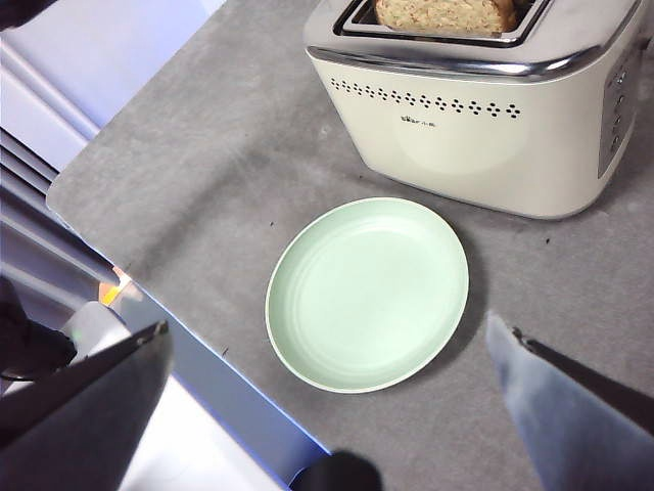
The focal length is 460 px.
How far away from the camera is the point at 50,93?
54.61 inches

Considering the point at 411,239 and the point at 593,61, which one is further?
the point at 411,239

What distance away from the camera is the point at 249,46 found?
31.12 inches

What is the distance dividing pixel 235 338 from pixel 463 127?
308 mm

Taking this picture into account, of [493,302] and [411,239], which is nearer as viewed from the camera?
[493,302]

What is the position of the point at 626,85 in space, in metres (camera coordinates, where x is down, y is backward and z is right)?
(-0.113, -0.329, 0.208)

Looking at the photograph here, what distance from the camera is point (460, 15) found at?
325mm

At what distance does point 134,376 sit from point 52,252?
1.77m

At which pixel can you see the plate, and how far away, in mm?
[369,292], 445 mm

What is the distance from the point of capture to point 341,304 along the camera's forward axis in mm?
451

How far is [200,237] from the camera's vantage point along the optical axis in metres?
0.59

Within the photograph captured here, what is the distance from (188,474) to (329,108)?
1.500 feet

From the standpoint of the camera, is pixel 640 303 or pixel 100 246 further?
pixel 100 246

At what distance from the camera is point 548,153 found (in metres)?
0.33

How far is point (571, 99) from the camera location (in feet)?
0.95

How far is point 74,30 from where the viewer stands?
1325mm

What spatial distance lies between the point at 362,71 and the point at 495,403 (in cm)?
27.5

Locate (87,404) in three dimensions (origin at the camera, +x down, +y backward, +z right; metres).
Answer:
(0.031, -0.090, -0.048)
